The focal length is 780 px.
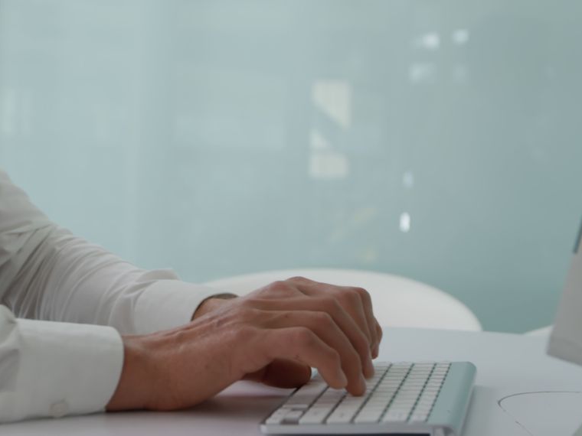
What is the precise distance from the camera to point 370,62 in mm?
2986

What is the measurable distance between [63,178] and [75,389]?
2.93 metres

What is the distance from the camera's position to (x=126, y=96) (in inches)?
131

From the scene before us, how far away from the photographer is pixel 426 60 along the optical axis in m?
2.91

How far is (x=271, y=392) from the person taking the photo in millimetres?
721

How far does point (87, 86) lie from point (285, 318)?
9.61 feet

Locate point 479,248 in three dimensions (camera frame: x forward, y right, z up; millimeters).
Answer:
(2871, 689, -113)

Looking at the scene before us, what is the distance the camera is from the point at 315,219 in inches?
121

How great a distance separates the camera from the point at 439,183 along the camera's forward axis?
290 cm

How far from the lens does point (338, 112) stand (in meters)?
3.03

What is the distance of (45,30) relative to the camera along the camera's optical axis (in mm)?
3383

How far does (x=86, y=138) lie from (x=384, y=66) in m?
1.32

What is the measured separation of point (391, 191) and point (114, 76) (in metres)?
1.31

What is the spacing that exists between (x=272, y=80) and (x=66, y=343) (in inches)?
102

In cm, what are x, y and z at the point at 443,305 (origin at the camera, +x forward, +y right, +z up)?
(185, 36, -21)

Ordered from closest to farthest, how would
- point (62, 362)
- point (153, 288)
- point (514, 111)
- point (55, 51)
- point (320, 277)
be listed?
1. point (62, 362)
2. point (153, 288)
3. point (320, 277)
4. point (514, 111)
5. point (55, 51)

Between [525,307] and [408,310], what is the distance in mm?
1068

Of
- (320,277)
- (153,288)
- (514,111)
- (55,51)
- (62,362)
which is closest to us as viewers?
(62,362)

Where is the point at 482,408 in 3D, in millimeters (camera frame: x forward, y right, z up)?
(688, 167, -167)

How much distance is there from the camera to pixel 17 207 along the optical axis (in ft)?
3.58

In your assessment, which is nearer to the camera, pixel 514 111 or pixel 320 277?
pixel 320 277

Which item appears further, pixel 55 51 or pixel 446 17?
pixel 55 51

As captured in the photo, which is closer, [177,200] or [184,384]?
[184,384]
